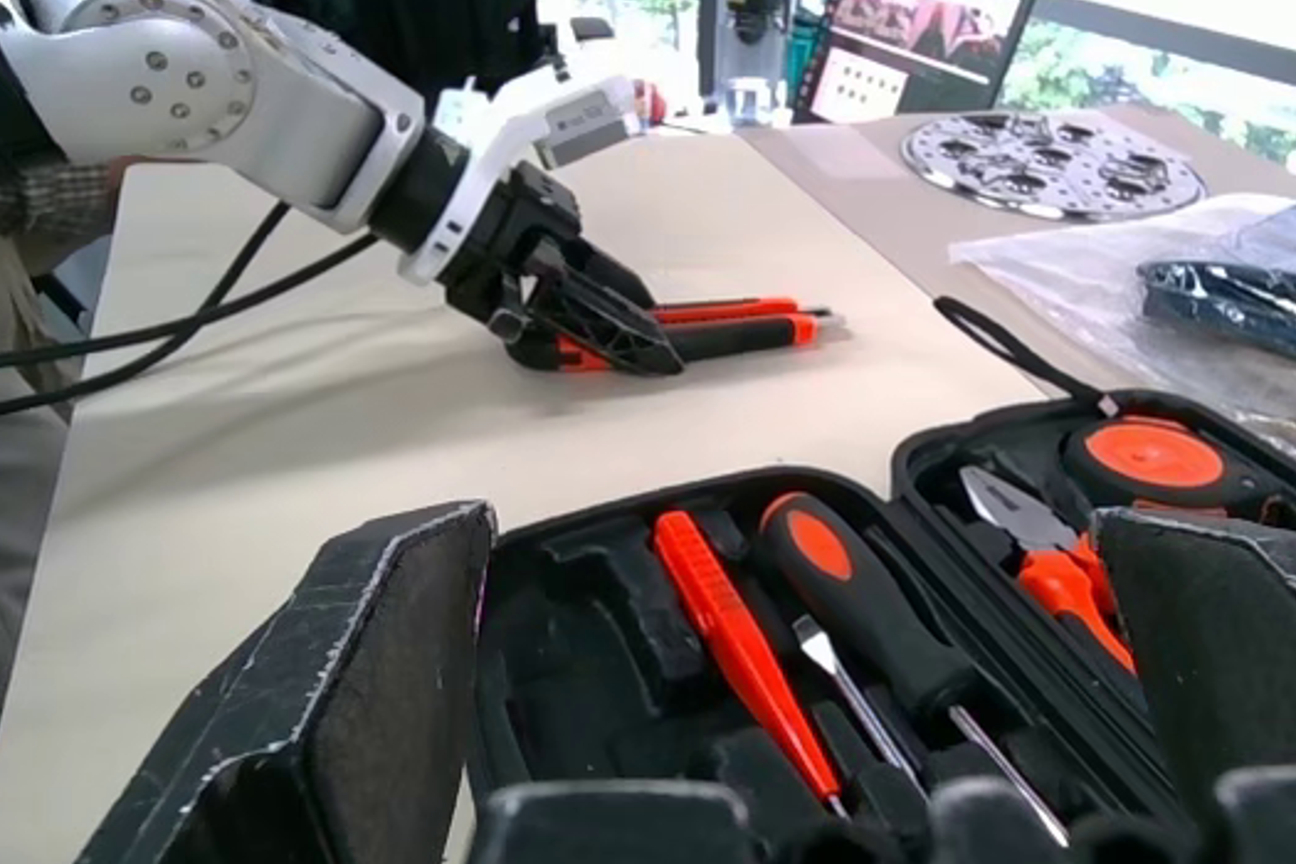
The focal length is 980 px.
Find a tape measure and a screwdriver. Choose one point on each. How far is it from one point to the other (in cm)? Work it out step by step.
Tape measure: pixel (1129, 460), depth ≈ 33.8 cm
Screwdriver: pixel (850, 591), depth ≈ 28.4 cm
Offset across the image ≈ 11.1 cm
Depth offset = 33.8 - 28.4 = 5.4 cm
Straight-line distance = √(offset across the image² + depth offset²) = √(11.1² + 5.4²) = 12.3 cm
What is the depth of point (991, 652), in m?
0.271
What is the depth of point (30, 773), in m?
0.251
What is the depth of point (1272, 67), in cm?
84.0
